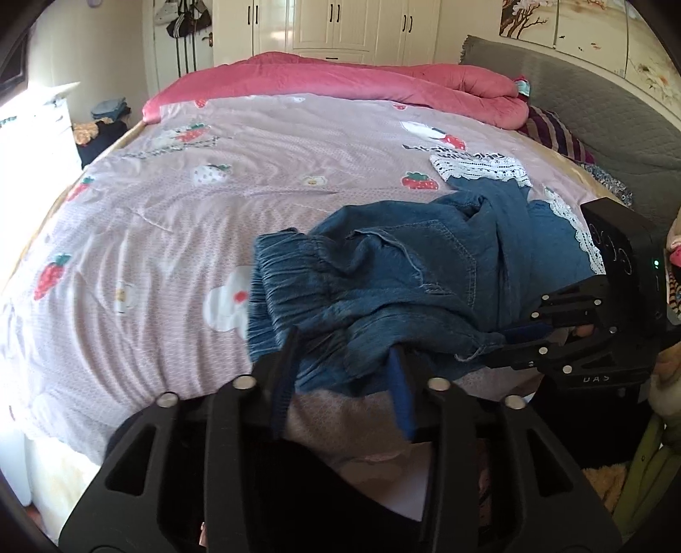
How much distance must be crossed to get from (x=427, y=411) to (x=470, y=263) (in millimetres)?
173

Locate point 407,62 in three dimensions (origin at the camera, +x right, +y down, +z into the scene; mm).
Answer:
(753, -2339, 2176)

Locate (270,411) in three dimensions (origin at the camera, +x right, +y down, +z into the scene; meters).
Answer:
(-0.020, 0.041, 0.066)

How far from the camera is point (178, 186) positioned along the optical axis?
0.302 m

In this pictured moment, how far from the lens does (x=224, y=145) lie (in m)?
0.405

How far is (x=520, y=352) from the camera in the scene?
0.502 ft

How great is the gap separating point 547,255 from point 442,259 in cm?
19.3

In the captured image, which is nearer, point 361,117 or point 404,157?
point 404,157

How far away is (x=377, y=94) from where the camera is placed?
68.9cm

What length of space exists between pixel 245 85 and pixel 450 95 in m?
0.710

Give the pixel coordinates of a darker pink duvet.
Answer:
(341, 76)

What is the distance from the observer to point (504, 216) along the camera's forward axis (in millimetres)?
252

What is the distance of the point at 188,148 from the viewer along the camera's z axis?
40.1cm

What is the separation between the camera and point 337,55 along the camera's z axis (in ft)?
6.669

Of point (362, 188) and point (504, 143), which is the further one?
point (504, 143)

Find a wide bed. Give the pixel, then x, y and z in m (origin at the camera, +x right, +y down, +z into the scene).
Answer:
(127, 238), at (-0.241, -0.038, 0.224)

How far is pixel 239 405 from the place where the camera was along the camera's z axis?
2.56 inches

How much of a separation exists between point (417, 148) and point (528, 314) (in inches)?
14.98

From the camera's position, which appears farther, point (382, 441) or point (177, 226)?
point (177, 226)
